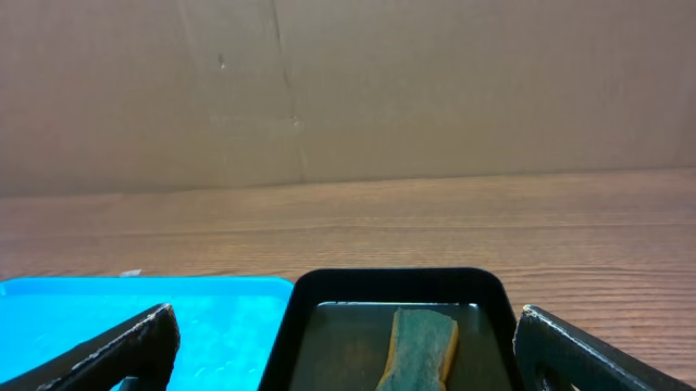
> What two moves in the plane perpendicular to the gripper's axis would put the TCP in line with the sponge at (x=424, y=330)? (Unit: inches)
Move the gripper 2.5 in to the right and 5.7 in down.
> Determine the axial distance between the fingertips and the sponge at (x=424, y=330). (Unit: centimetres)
13.9 cm forward.
